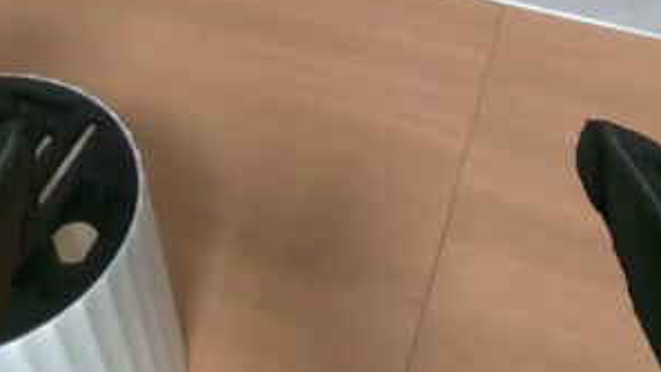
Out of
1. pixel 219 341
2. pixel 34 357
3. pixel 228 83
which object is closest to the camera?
pixel 34 357

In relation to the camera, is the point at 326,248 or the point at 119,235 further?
the point at 326,248

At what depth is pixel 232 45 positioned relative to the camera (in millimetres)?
677

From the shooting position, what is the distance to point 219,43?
67.9cm

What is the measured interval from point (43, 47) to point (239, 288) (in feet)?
1.119

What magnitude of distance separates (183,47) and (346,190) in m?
0.224

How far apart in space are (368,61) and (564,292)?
0.261m

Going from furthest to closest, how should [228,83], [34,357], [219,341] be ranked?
[228,83] → [219,341] → [34,357]

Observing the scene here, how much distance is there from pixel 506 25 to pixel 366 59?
13.4cm

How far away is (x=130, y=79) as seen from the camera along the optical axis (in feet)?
2.162

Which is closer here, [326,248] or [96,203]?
[96,203]

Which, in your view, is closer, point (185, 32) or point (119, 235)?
point (119, 235)

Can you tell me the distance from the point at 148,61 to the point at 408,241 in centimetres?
30.4

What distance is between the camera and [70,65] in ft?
2.184

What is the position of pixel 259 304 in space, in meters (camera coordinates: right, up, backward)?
(-0.052, -0.084, -0.515)

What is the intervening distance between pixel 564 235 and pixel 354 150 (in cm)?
17.7

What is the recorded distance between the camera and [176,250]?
0.533 meters

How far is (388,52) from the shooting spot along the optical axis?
66.7 cm

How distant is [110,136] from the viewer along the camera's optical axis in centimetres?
31.8

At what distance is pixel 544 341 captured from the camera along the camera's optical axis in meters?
0.516

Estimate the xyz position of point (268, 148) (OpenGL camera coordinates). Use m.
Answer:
(-0.055, 0.032, -0.612)

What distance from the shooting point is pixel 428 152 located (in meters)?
0.623

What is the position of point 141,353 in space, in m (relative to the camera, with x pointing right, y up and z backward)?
(-0.094, -0.082, -0.351)
